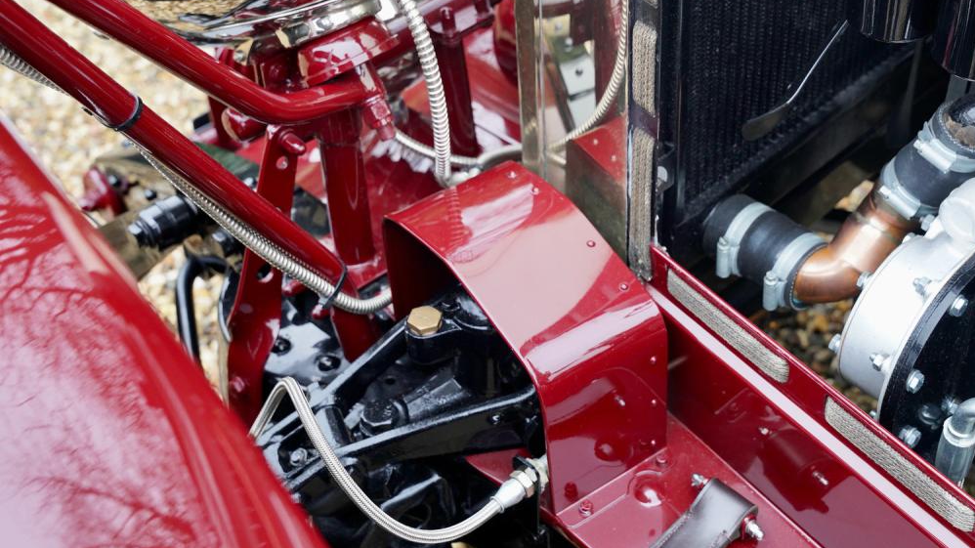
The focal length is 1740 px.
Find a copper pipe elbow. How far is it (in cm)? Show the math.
Pixel: (851, 253)
Endpoints: (798, 300), (894, 212)
Apparent size = √((894 - 798)² + (300 - 212)²) = 130 px
True size ≈ 8.3 cm
Depth = focal length · true size / apparent size = 1740 · 8.3 / 130 = 111.1 cm
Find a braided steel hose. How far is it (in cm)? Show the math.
Pixel: (371, 509)
Endpoints: (254, 422), (496, 514)
Apparent size = √((496 - 254)² + (514 - 422)²) = 259 px
True size ≈ 15.5 cm
Depth = focal length · true size / apparent size = 1740 · 15.5 / 259 = 104.1 cm
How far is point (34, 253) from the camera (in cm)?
85.1
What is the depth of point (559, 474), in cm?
105.8
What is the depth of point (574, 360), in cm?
102.7
